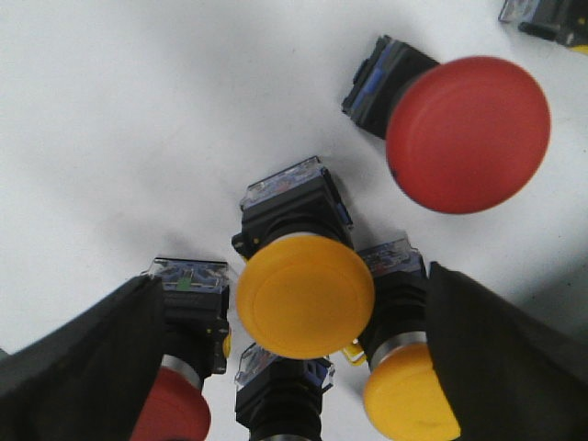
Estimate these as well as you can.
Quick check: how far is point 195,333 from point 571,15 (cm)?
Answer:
16.2 cm.
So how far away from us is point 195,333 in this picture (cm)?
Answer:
17.0 cm.
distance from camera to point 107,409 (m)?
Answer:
0.082 m.
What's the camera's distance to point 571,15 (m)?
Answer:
0.133 m.
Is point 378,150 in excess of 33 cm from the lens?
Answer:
No.
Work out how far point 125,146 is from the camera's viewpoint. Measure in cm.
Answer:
18.2 cm.
